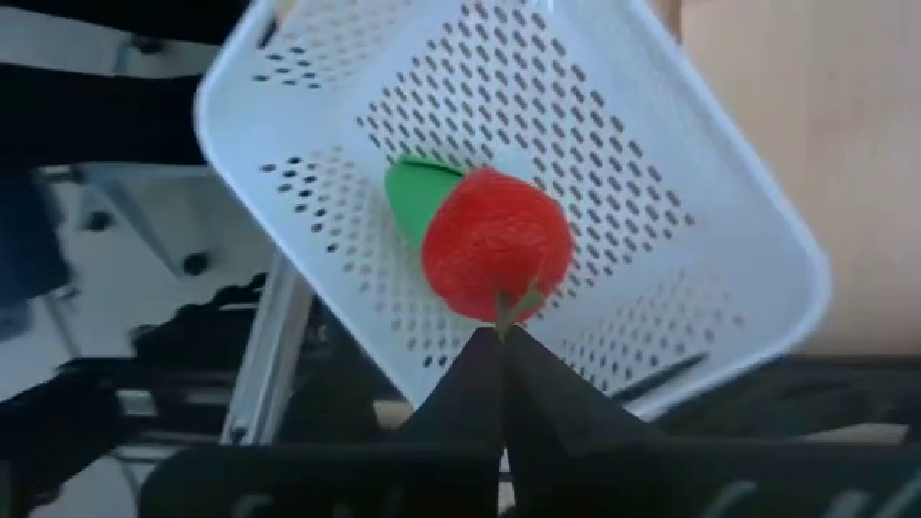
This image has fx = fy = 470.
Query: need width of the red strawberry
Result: 3.6 centimetres
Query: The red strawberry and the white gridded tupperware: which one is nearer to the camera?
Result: The red strawberry
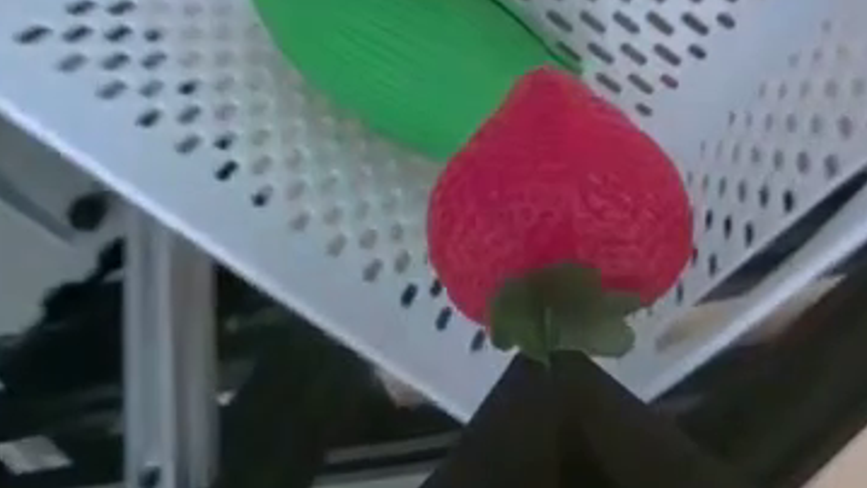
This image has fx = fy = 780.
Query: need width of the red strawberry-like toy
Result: 3.5 centimetres
